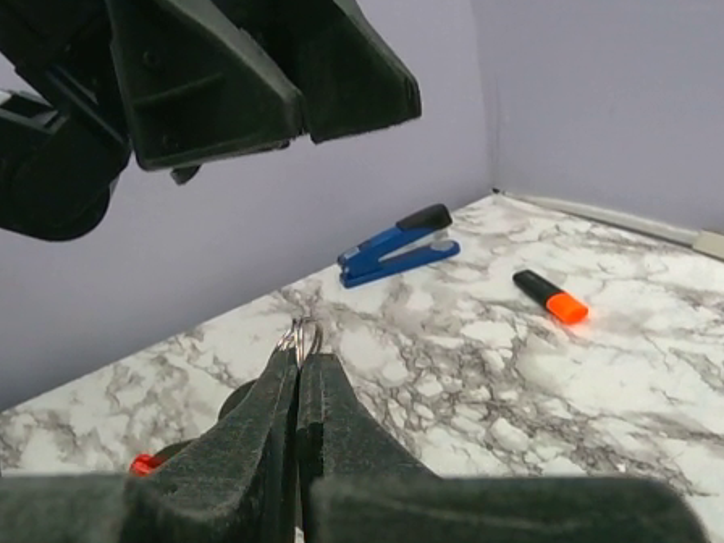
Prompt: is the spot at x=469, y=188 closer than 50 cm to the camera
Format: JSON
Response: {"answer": false}

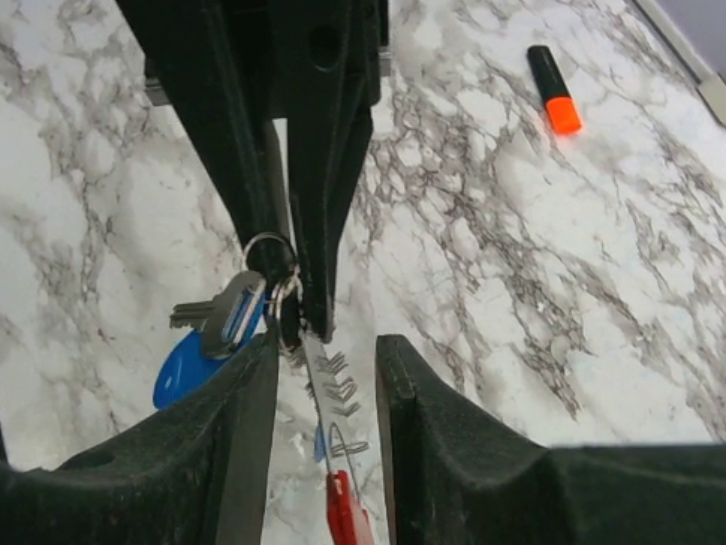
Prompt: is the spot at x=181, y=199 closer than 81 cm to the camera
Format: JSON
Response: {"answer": true}

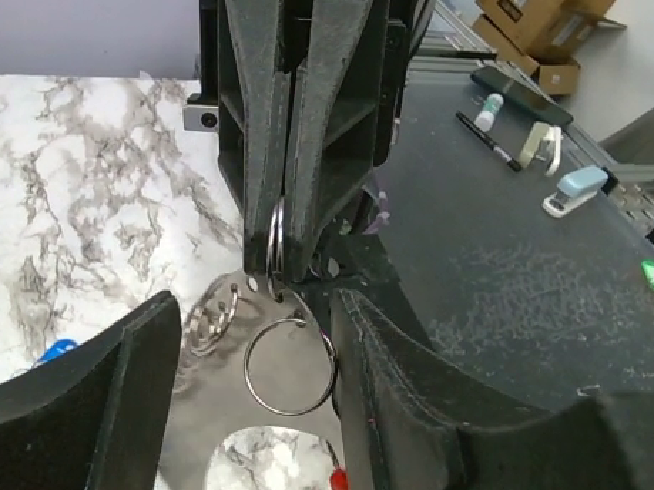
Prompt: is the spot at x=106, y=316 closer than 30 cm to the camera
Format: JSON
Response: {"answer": false}

